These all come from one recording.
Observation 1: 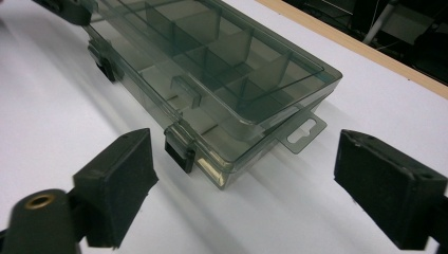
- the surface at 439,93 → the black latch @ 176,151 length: 38.1 centimetres
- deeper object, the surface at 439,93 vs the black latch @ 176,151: the surface at 439,93
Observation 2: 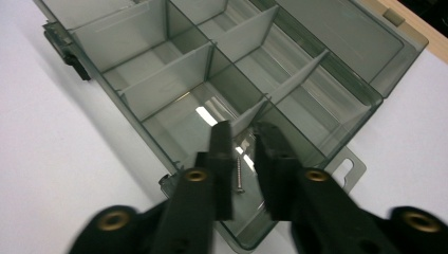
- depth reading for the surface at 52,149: 13.9 centimetres
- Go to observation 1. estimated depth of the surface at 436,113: 24.9 centimetres
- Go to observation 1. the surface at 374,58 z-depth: 35.8 centimetres
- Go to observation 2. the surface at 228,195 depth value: 7.1 centimetres
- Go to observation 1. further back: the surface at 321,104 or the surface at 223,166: the surface at 321,104
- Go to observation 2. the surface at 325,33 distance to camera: 22.0 centimetres
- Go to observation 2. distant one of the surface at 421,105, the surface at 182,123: the surface at 421,105
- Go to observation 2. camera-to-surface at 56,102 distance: 15.1 centimetres
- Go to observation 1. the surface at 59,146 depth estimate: 16.6 centimetres
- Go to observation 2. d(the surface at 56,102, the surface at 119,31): 6.3 centimetres
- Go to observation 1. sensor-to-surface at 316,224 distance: 15.7 centimetres
